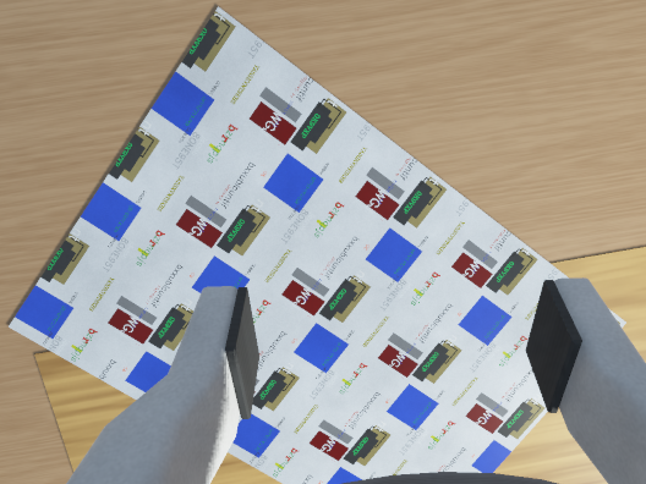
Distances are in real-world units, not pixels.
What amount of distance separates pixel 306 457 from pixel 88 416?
0.133 meters

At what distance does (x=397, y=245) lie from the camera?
0.308 meters

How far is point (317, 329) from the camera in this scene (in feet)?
1.045

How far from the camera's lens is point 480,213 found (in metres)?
0.306

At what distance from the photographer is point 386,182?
29.9cm

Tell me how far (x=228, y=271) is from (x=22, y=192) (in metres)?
0.115

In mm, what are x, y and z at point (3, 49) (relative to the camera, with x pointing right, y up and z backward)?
(-159, 96, -274)

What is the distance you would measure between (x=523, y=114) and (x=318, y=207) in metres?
0.123

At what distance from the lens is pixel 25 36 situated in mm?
273

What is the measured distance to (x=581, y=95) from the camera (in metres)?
0.293

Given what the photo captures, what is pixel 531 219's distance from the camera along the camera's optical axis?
1.015 feet

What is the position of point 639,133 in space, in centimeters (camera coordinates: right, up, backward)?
(17.8, 6.1, -30.0)

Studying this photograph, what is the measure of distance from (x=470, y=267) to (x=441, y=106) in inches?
3.67

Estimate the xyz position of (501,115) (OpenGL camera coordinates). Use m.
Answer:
(0.097, 0.069, -0.294)

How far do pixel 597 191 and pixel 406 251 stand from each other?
0.115m

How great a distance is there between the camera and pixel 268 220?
0.301m

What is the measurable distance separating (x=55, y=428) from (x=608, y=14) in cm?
39.0

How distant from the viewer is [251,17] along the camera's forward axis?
0.276 m
